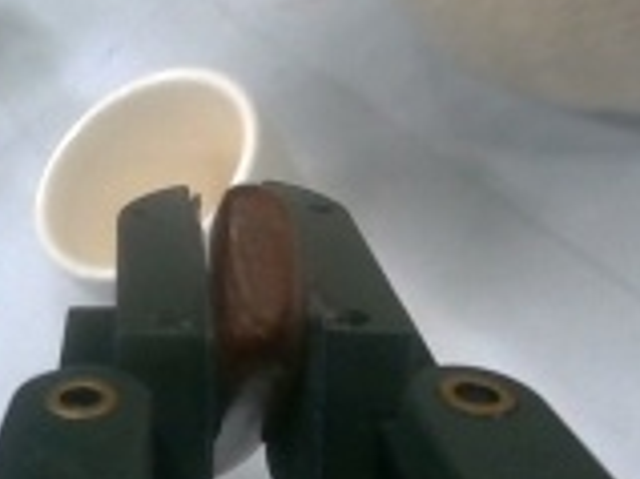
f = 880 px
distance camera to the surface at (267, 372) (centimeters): 8
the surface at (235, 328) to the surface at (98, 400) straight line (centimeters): 2
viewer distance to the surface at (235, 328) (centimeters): 8
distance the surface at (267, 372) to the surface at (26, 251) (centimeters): 25
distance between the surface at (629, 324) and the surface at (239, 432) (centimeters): 16
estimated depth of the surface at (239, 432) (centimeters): 9
